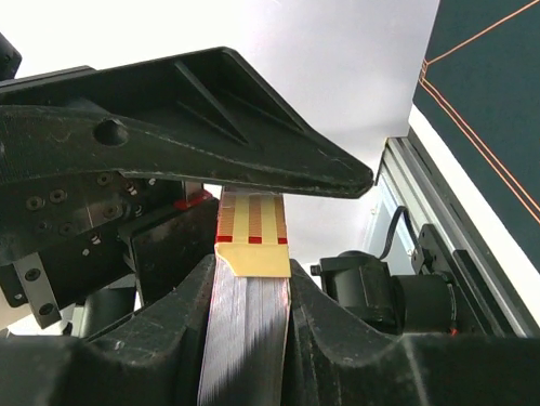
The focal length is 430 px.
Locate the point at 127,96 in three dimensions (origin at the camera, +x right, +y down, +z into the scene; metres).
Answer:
(-0.049, -0.037, 0.147)

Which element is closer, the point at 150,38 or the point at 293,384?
the point at 293,384

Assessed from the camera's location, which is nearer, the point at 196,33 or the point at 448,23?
the point at 448,23

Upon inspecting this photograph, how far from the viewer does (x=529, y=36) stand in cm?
35.1

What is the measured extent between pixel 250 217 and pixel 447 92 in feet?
1.419

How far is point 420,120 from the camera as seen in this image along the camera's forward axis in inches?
22.08

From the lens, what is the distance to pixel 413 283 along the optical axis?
0.447m

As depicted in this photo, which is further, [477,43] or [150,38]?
[150,38]

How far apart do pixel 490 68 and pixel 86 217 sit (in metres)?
0.392

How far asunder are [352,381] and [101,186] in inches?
5.54

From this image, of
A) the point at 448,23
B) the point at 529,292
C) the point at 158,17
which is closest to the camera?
the point at 529,292

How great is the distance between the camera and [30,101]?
0.412ft

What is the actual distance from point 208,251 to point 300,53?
0.432 metres

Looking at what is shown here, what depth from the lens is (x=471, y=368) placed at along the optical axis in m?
0.033

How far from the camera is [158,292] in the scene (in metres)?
0.210

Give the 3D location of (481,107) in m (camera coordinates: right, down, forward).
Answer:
(0.206, -0.093, 0.421)

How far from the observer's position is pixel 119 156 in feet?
0.423

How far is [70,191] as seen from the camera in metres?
0.155

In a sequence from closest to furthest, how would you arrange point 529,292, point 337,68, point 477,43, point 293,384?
point 293,384 → point 529,292 → point 477,43 → point 337,68

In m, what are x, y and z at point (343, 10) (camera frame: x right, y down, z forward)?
(0.094, -0.246, 0.548)

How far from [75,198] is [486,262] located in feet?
1.275

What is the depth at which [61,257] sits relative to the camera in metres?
0.177

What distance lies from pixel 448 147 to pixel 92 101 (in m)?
0.436
